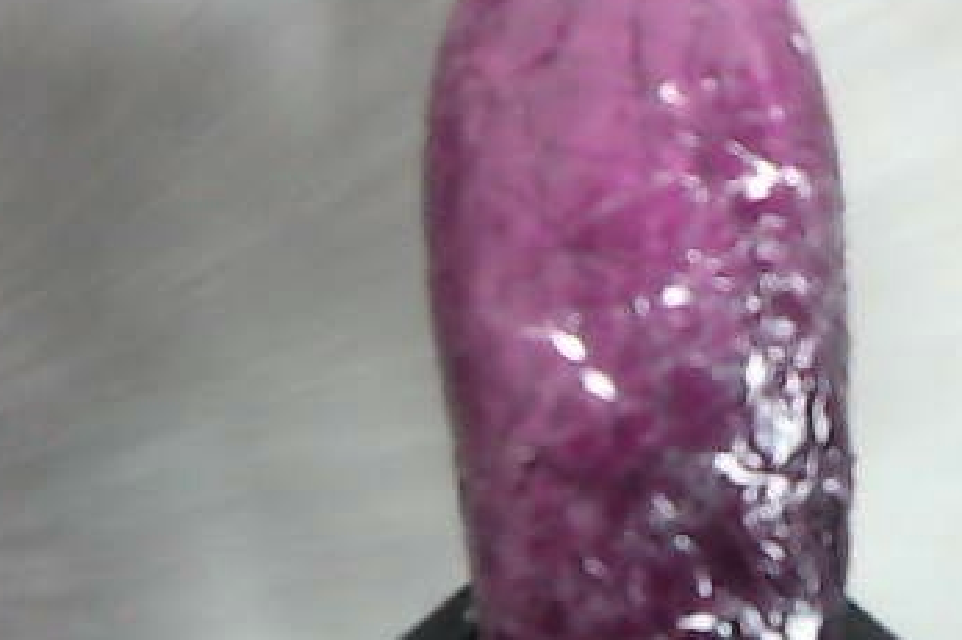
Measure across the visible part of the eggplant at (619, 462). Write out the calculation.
Physical size ≈ 3.0 cm
Edge pixels: (459, 469), (850, 453)
Size in pixels = √((850 - 459)² + (469 - 453)²) = 391 px
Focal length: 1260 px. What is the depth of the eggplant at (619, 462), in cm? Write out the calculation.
Depth = focal length × physical size / size in pixels = 1260 × 3.0 / 391 = 9.7 cm
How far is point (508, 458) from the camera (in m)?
0.091
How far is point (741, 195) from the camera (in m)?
0.090
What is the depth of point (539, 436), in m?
0.089
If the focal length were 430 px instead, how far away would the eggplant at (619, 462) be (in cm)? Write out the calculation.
Depth = focal length × physical size / size in pixels = 430 × 3.0 / 391 = 3.3 cm
